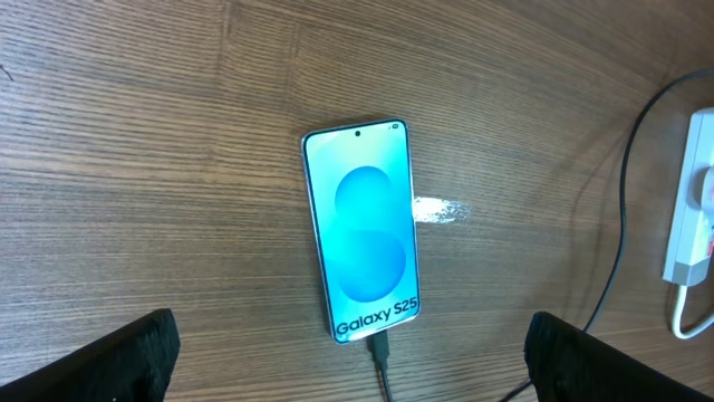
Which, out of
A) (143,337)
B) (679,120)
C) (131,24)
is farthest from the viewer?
(679,120)

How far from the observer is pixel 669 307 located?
1.537 ft

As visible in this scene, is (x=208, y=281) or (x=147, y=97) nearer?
(x=147, y=97)

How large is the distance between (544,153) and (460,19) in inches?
5.36

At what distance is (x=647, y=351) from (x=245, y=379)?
0.518 meters

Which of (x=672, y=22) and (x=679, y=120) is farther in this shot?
(x=679, y=120)

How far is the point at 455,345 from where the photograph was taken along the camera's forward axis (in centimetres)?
30.9

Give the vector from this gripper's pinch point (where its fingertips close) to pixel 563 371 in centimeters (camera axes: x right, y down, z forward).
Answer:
(4.7, 0.4, -1.6)

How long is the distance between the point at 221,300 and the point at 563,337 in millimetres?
187

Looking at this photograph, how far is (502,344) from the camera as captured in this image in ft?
1.100

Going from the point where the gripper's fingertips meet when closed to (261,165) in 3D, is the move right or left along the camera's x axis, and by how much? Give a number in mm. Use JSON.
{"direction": "left", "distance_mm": 54}

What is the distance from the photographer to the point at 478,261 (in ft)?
0.977

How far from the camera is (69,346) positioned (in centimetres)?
18.5

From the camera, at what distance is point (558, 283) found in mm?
352

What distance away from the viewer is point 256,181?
0.680 ft

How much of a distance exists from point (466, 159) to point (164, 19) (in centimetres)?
20.7

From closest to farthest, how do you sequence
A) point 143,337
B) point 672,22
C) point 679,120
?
point 143,337, point 672,22, point 679,120

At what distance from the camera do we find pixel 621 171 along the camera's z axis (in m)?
0.356

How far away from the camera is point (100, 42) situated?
0.539ft

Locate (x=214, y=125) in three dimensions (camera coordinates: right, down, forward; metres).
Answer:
(-0.076, -0.041, 0.192)

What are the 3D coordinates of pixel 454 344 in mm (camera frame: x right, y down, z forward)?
(83, 122, 308)

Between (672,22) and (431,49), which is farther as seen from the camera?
(672,22)

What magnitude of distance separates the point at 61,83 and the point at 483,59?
24.7cm

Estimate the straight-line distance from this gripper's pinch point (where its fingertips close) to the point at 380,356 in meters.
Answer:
0.195

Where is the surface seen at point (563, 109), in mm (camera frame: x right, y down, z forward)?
(174, -78, 303)

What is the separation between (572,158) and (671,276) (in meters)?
0.267

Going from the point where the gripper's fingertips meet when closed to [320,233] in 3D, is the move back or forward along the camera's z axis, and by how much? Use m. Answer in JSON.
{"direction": "forward", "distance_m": 0.127}
